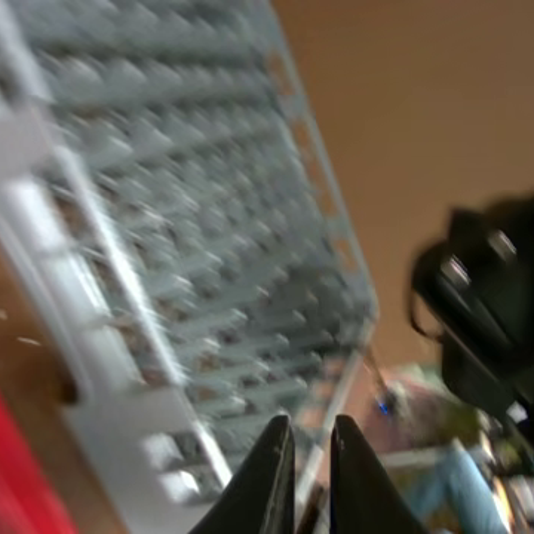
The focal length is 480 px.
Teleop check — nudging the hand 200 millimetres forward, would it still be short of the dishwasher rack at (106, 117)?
Yes
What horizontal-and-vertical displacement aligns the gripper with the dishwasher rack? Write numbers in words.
One hundred eighty-eight millimetres to the left; five millimetres up
